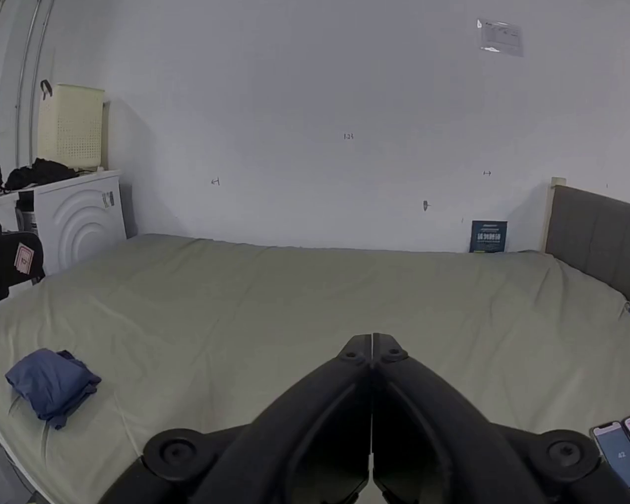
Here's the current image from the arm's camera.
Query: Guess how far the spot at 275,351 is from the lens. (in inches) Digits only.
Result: 23.0
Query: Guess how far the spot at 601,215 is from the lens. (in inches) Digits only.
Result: 23.4
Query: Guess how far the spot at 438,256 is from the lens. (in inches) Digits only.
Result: 41.3
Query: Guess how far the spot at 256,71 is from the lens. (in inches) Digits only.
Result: 43.9
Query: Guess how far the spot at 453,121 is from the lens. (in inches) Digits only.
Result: 39.0
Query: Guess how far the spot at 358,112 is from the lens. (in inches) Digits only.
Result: 42.4
